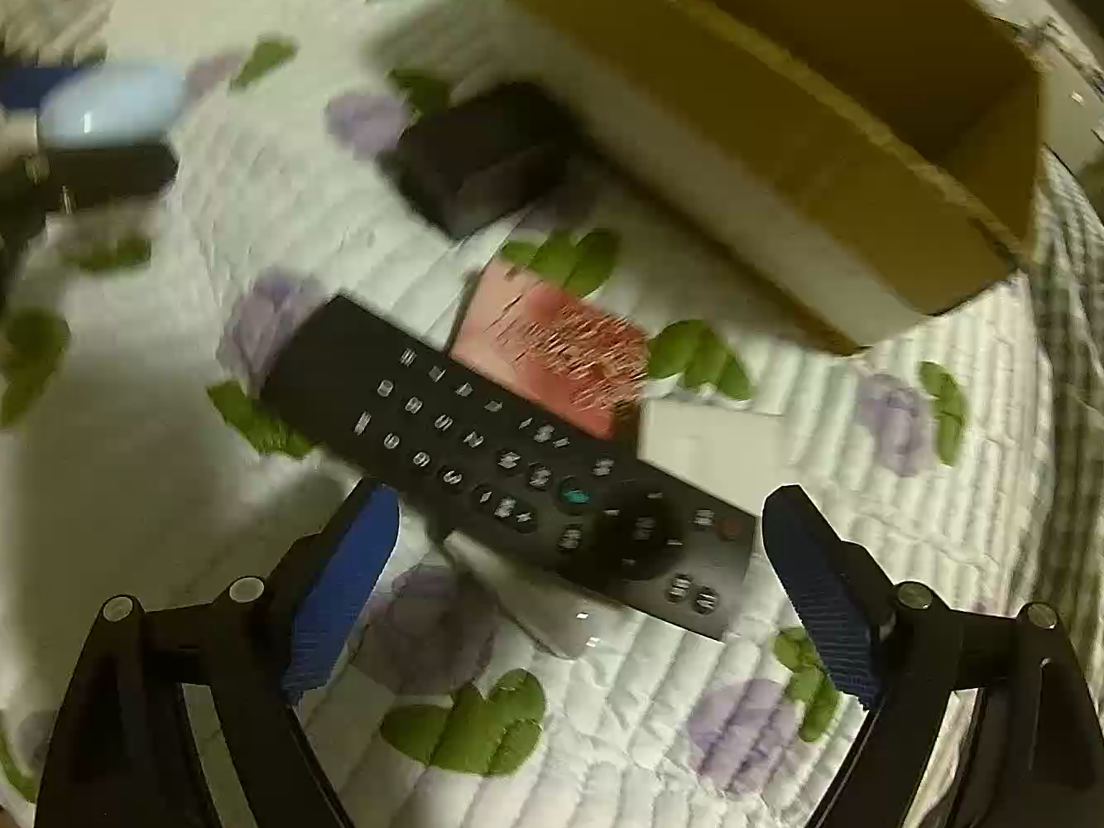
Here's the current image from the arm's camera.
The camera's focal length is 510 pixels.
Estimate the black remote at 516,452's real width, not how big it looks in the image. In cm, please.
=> 4.0 cm
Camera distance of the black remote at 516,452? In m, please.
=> 0.133 m
